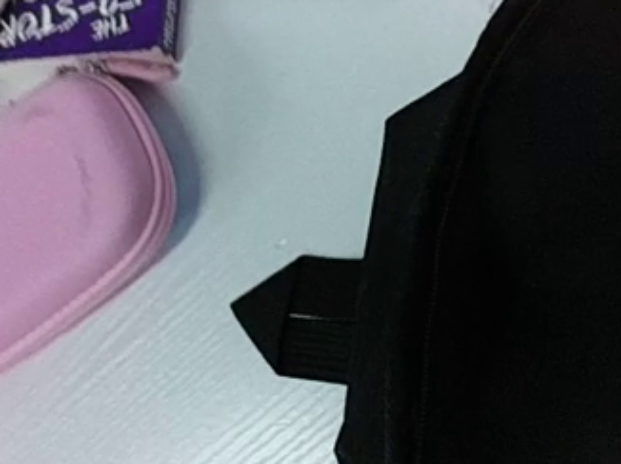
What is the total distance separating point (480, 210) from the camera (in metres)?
0.193

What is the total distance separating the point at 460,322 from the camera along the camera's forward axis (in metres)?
0.186

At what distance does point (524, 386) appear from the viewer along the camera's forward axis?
0.189 m

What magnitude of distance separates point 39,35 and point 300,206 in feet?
0.501

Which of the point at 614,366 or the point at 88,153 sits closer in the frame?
the point at 614,366

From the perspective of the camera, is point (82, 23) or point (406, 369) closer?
point (406, 369)

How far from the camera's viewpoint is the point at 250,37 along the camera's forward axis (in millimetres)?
297

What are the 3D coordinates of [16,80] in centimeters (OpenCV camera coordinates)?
(-15.2, -7.5, 30.8)

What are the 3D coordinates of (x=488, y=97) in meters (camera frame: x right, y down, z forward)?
(0.055, -0.042, 0.196)

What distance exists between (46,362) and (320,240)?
0.479ft

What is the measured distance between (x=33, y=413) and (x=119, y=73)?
0.552 ft

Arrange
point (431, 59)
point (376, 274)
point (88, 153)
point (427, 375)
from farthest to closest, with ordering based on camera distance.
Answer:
1. point (431, 59)
2. point (88, 153)
3. point (376, 274)
4. point (427, 375)

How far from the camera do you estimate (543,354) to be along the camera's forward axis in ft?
0.626

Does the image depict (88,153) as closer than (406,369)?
No

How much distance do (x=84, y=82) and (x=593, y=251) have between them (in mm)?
212

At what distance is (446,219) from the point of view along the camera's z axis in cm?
18.8

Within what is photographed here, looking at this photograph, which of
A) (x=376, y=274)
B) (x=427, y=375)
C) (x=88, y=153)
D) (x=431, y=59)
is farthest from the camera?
(x=431, y=59)

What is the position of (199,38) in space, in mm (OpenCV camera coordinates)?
(-54, -91, 301)

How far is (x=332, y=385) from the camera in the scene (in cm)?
27.7

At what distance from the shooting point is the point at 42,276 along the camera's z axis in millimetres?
254

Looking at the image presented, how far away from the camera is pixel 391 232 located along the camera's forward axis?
207 mm

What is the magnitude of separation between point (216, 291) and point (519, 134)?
0.151 metres

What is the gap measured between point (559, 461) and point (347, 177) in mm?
149
